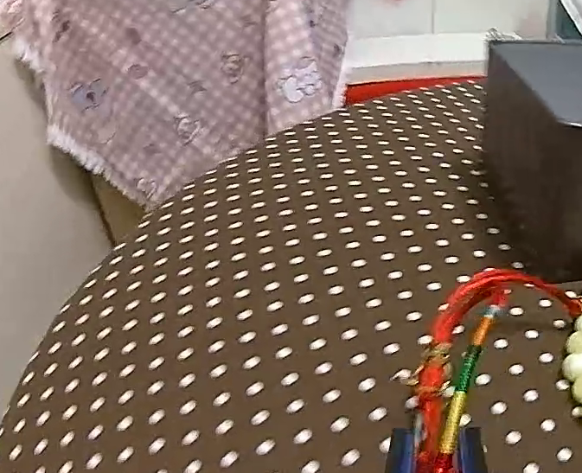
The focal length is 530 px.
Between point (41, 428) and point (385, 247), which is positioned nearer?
point (41, 428)

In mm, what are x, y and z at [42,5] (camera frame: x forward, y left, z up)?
(805, 458, 406)

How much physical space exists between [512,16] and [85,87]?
127.1cm

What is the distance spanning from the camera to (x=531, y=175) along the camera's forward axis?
0.18 metres

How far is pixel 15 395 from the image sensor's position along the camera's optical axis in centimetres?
18.8

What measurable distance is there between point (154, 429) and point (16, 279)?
0.74 metres

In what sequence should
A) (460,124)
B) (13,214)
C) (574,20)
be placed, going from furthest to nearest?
(574,20), (13,214), (460,124)

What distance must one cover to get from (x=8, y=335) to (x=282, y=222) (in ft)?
2.23

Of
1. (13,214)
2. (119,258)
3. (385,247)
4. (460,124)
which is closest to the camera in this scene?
(385,247)

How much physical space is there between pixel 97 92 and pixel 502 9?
4.011 ft

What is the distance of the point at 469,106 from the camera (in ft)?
1.05

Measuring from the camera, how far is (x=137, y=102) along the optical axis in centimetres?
93.2

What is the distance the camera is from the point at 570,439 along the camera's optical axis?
13.2 centimetres

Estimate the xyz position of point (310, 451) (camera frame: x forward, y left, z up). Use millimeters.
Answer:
(148, -4, -62)

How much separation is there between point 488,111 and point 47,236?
85.5 centimetres

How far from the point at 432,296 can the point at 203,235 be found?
0.11 meters

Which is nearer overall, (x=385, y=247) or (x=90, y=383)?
(x=90, y=383)

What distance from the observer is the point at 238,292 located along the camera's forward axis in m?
0.21

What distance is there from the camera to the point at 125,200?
106.5 centimetres

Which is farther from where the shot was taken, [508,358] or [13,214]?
[13,214]

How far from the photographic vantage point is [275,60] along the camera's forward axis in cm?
83.9

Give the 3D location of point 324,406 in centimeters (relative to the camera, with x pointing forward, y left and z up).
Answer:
(16.0, -0.9, -5.2)

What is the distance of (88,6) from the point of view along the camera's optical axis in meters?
0.84
